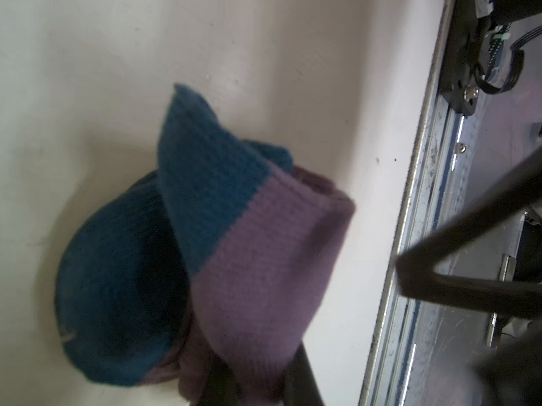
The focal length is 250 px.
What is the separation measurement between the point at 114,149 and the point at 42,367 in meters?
0.068

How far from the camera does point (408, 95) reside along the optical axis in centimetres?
19.0

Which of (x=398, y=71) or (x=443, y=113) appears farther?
(x=443, y=113)

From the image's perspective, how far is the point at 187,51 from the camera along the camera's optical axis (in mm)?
86

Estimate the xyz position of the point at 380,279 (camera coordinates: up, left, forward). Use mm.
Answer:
(-59, -90, 207)

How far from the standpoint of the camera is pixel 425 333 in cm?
27.4

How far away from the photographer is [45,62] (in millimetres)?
63

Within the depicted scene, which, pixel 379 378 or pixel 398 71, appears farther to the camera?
pixel 379 378

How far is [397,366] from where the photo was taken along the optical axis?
24.5 centimetres

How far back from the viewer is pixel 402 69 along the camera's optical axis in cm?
17.9

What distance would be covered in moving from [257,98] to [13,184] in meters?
0.086

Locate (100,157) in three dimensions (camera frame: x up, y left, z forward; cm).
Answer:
(1.3, 5.4, 7.5)

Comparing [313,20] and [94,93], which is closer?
[94,93]

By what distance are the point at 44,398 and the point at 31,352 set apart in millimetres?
17

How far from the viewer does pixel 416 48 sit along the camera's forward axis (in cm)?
18.7

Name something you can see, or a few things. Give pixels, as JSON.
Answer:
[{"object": "purple sock", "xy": [252, 275]}]

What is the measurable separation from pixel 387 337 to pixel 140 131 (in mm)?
247

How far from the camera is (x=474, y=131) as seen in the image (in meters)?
0.280
